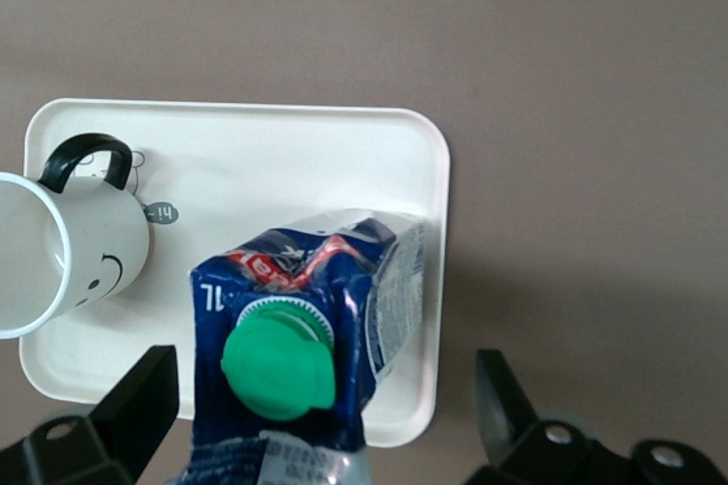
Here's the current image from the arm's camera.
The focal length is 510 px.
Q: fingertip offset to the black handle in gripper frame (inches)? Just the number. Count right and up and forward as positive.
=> [-6.3, +2.4, +5.6]
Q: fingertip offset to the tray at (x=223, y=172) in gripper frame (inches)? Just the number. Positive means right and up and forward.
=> [-3.4, +1.6, +7.7]
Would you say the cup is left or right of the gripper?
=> left
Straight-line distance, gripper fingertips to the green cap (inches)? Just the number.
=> 1.1
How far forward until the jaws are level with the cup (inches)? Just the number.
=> 4.9
